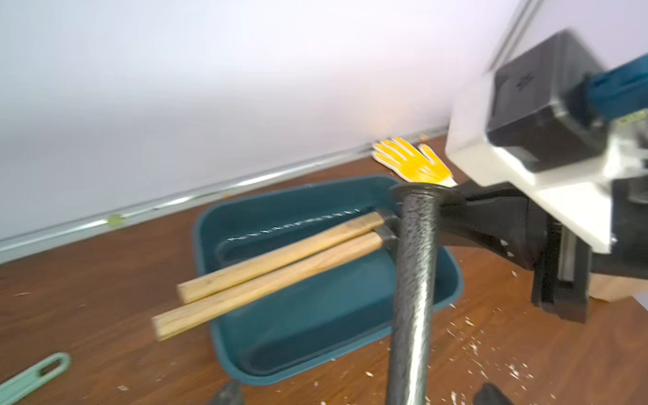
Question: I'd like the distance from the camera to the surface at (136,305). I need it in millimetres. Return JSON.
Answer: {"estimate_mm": 441}

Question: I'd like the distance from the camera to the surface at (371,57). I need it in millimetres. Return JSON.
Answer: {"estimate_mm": 552}

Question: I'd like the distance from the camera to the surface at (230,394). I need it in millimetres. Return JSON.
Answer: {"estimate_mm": 89}

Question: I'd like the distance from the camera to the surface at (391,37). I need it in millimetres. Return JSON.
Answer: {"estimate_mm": 543}

